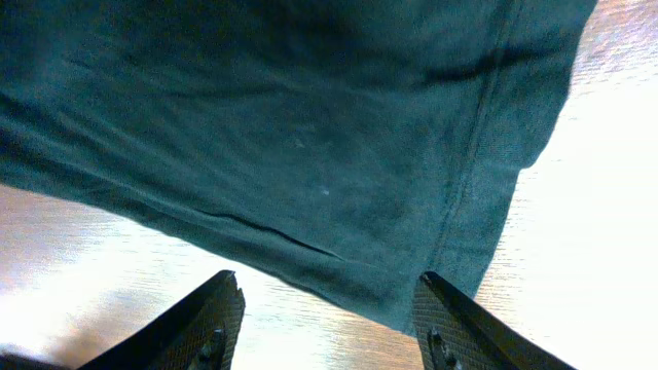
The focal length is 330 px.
4.4 cm forward along the gripper axis — would that still leave it short of the dark fabric @ <312, 134>?
Yes.
In the wrist image, what vertical offset does the dark fabric @ <312, 134> have from the end effector's pointing axis? Reply in plain English.
I'd say 2.9 cm up.
